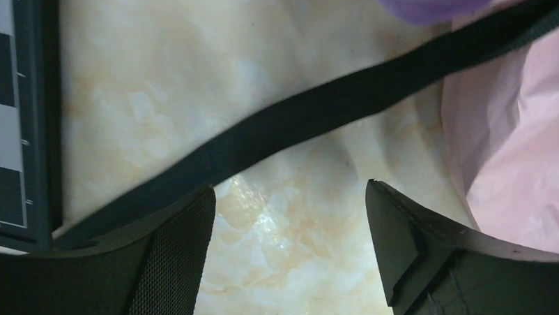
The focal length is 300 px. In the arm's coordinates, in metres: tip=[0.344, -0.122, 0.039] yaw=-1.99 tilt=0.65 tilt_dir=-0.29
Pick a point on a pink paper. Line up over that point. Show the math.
Pink paper: at (528, 202)
Where the gripper would land: (298, 175)
Gap right in the picture ≈ 0.121 m
Gap up in the picture ≈ -0.009 m
Picture right, in the arm's axes = (cos(yaw), sin(yaw)) = (cos(-1.99), sin(-1.99)) = (-0.407, -0.913)
Picture up, in the arm's axes = (-sin(yaw), cos(yaw)) = (0.913, -0.407)
Move = gap right × picture right + gap up × picture up = 0.121 × (-0.407, -0.913) + (-0.009) × (0.913, -0.407) = (-0.057, -0.107) m
Target = tip + move = (0.344, -0.122) + (-0.057, -0.107) = (0.287, -0.229) m
Distance to move = √((-0.057)² + (-0.107)²) = 0.121 m
Already lined up (within 0.02 m)? 0.121 ≥ 0.02, so no
